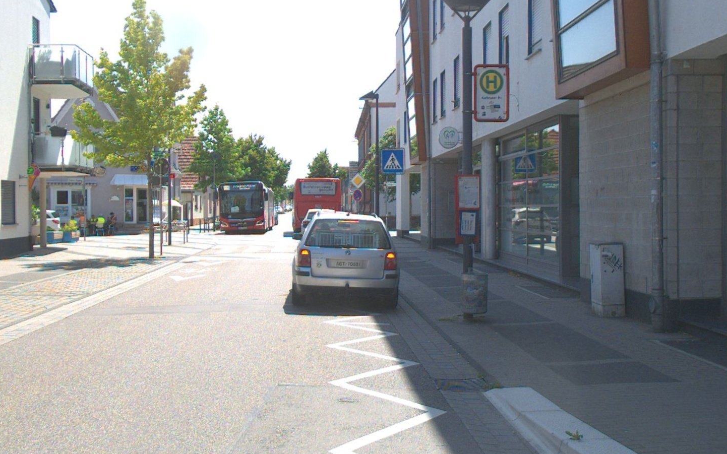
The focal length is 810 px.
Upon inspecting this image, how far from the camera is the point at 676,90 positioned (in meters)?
9.99

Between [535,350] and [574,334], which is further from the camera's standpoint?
[574,334]

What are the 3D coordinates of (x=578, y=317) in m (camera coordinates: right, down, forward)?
(2.94, 1.18, 11.30)

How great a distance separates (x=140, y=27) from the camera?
83.6 feet

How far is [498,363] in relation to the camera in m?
8.21

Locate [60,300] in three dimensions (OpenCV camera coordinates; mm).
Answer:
(-5316, 1231, 14140)

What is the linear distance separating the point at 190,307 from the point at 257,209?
33781 millimetres

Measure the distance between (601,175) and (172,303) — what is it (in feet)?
23.2

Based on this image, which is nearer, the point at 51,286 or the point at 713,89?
the point at 713,89

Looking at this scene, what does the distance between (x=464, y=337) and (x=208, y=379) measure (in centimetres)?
371

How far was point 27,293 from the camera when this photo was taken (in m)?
15.6

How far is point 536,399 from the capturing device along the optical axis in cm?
668

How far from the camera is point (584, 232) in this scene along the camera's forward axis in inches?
523

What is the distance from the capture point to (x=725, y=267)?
10058mm

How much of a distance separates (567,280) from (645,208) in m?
5.17

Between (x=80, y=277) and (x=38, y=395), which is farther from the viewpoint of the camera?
(x=80, y=277)

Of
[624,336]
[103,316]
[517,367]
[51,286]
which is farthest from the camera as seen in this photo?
[51,286]

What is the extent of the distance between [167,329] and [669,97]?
270 inches

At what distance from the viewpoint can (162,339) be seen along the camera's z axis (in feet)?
31.2

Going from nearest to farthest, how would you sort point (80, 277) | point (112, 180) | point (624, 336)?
1. point (624, 336)
2. point (80, 277)
3. point (112, 180)

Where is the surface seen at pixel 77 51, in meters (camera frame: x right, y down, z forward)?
(-10.22, -5.97, 28.65)

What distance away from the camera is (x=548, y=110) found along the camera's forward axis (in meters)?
15.5

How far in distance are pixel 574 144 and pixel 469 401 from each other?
10233 mm
